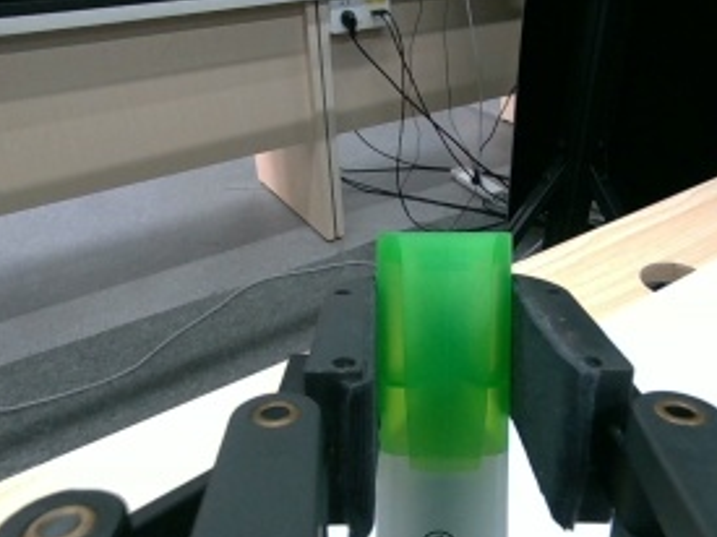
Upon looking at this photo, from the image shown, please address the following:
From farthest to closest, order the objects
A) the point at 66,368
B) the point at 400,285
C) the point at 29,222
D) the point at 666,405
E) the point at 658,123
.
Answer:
the point at 29,222
the point at 66,368
the point at 658,123
the point at 400,285
the point at 666,405

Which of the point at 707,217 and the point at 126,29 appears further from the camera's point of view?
the point at 126,29

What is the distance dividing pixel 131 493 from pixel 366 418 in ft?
0.81

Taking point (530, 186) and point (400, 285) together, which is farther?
point (530, 186)

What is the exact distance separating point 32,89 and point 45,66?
0.06 m

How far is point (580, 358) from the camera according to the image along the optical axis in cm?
7.4

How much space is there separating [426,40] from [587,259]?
1340 millimetres

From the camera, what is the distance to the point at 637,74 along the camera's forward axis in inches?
48.79

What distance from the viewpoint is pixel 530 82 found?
1.32 meters

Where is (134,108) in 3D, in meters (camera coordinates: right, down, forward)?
(-0.516, -0.371, 1.354)

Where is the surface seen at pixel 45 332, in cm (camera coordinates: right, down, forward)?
(-81.7, 16.8, 153.1)

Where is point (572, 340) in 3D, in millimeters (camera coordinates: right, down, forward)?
(31, 10, 79)

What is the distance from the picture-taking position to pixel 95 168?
1.38 meters

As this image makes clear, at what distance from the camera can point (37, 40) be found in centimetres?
120.7

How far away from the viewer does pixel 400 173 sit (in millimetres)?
2248

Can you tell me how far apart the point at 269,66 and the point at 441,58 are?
20.39 inches

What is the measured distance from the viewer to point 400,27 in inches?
61.01

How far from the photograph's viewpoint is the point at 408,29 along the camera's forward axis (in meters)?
1.57

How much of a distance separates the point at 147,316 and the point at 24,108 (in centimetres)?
58.2

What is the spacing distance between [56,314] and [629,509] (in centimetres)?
176.2

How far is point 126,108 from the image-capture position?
1.35 metres

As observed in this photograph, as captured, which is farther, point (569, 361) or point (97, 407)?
point (97, 407)

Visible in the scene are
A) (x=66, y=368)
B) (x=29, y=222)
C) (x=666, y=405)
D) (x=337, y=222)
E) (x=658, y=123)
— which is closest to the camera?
(x=666, y=405)
